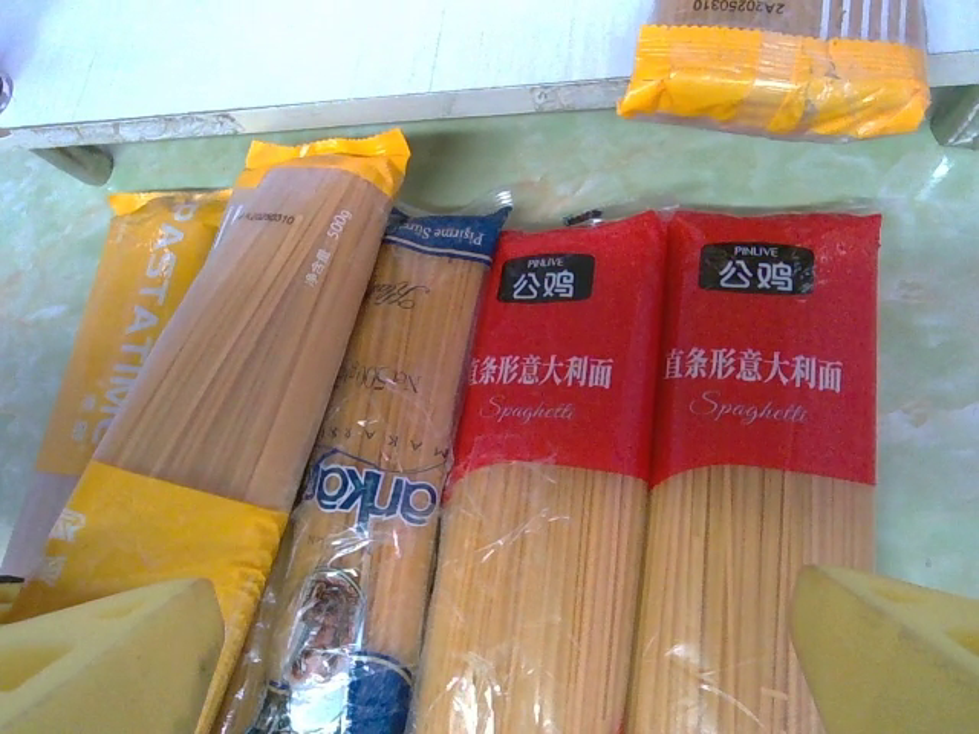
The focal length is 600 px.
Q: If the yellow spaghetti pack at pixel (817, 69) gets towed away from the middle of the image, which side goes first, right or left?
A: Right
Q: Someone sharing the camera's viewpoint is told to glance toward the yellow spaghetti pack. With 12 o'clock straight ahead, should they glance nearer 9 o'clock or 3 o'clock?
A: 3 o'clock
